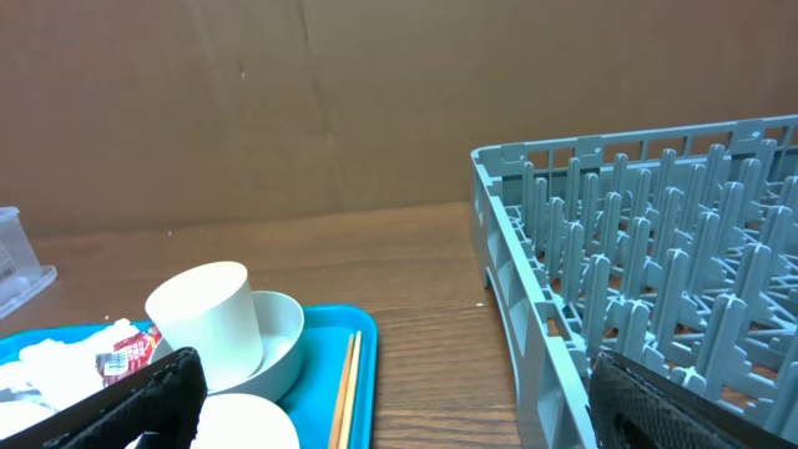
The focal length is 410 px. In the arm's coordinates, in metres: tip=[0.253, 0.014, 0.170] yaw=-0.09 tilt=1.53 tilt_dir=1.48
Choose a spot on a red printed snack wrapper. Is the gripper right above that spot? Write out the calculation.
Red printed snack wrapper: pixel (126, 361)
Where the gripper would land: below the image
Offset right in the image ≈ -0.264 m
Offset up in the image ≈ 0.194 m
Image right, in the arm's axes = (cos(yaw), sin(yaw)) = (cos(-0.09), sin(-0.09)) = (0.996, -0.090)
Image up, in the arm's axes = (-sin(yaw), cos(yaw)) = (0.090, 0.996)
Move = offset right × image right + offset up × image up = -0.264 × (0.996, -0.090) + 0.194 × (0.090, 0.996) = (-0.245, 0.217) m
Target = tip + move = (0.253, 0.014) + (-0.245, 0.217) = (0.008, 0.231) m
Length of the move = √((-0.245)² + 0.217²) = 0.327 m
Lined up (within 0.02 m)? 0.327 ≥ 0.02, so no
